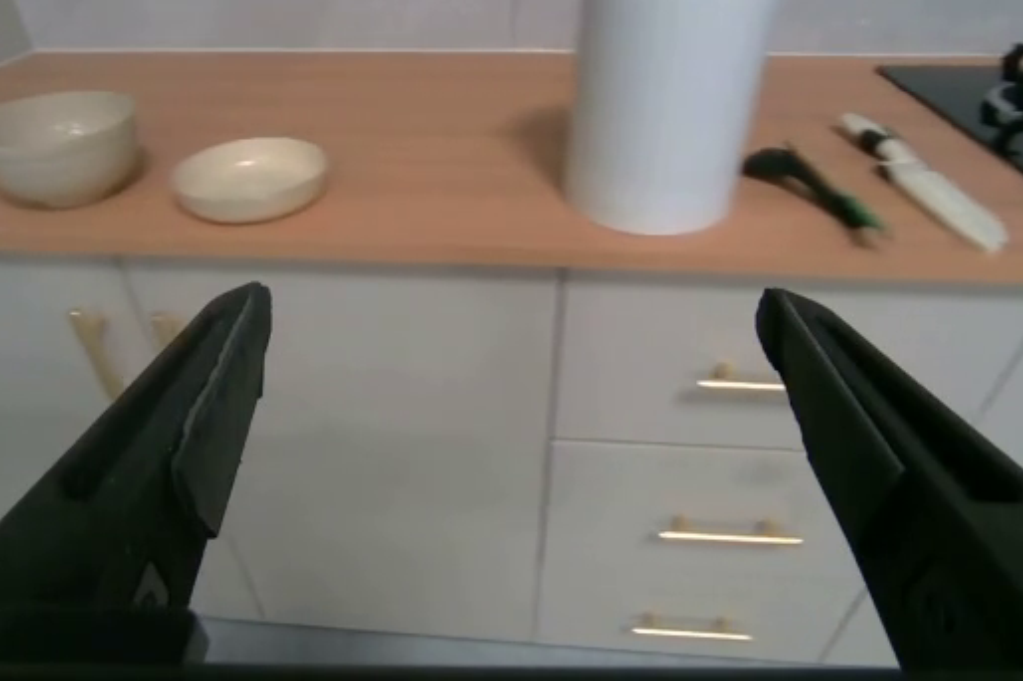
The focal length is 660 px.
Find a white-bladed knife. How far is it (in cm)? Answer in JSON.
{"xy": [922, 176], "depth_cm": 58.7}
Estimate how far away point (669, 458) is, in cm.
67.9
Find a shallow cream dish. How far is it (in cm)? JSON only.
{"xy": [251, 176], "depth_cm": 59.6}
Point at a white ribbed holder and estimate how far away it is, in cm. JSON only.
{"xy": [669, 86], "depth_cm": 45.1}
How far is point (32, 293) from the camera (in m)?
0.581
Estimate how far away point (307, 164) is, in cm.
59.4
